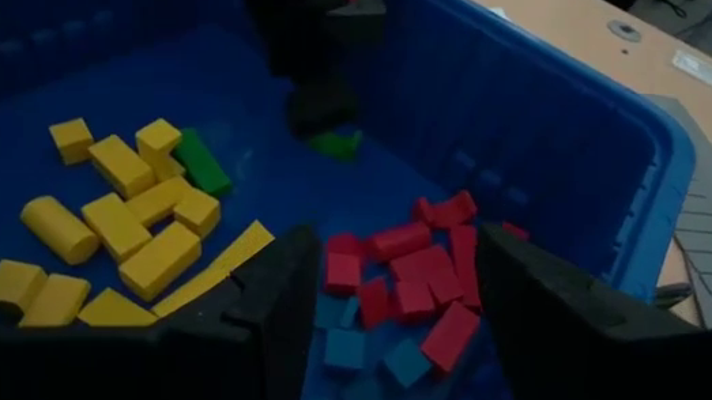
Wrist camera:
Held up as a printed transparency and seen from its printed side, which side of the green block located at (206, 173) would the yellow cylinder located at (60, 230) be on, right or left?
Left.
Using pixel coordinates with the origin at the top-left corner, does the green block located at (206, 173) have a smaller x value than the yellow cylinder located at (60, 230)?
No.
